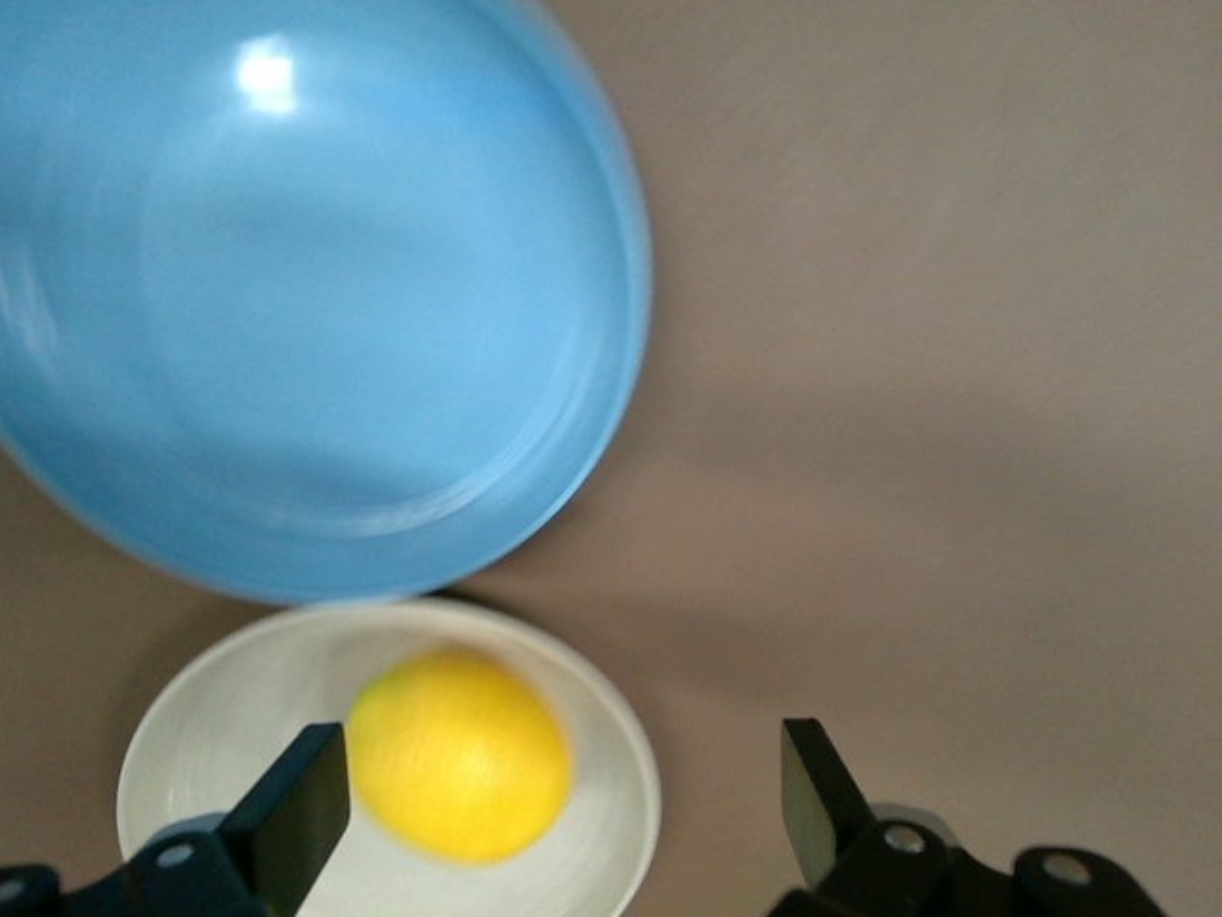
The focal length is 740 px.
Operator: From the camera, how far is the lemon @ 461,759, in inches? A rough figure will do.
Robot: Around 9in
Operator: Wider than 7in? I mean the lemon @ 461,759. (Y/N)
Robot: N
